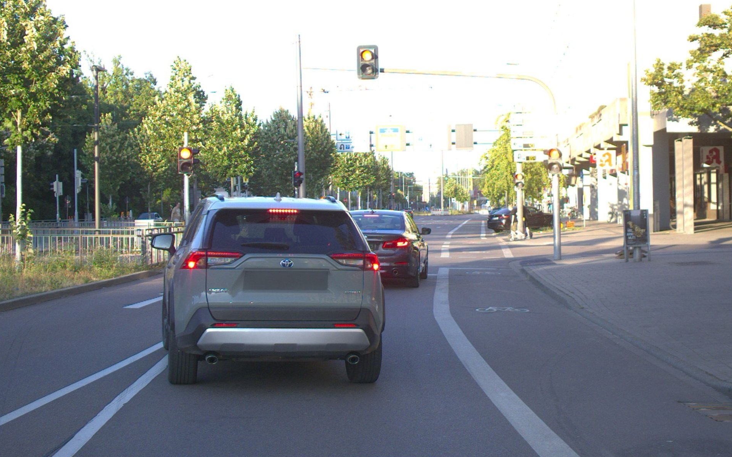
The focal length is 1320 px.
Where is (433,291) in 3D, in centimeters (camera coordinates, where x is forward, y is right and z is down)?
(2437, 125, 115)

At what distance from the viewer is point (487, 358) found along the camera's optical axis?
46.0 feet

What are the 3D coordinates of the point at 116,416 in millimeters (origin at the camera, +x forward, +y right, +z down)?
(9889, -1876, 1405)

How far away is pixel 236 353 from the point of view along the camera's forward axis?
1046 cm

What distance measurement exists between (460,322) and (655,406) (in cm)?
726

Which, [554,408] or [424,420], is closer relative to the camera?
[424,420]

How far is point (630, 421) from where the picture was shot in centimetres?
991

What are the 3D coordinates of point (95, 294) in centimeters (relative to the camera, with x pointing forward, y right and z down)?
(2221, -457, 112)

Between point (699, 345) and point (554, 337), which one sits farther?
point (554, 337)

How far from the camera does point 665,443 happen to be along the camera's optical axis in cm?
903

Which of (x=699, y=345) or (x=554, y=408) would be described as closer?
(x=554, y=408)

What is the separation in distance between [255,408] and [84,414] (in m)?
1.33

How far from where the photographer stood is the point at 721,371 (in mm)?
12727

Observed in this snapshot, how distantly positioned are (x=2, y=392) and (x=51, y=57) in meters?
15.7

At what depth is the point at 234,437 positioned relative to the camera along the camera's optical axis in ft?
30.0

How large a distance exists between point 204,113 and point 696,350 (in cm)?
3336

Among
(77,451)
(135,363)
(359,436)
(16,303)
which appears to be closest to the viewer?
(77,451)

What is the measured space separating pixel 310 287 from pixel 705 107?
4296 cm

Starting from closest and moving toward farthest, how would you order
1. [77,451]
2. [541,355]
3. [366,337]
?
[77,451] < [366,337] < [541,355]

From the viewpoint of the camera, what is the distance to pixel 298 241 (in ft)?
39.6

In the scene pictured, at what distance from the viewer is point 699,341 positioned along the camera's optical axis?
49.5 feet

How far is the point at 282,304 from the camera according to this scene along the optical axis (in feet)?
34.5

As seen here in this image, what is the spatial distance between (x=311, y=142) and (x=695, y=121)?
2331 centimetres
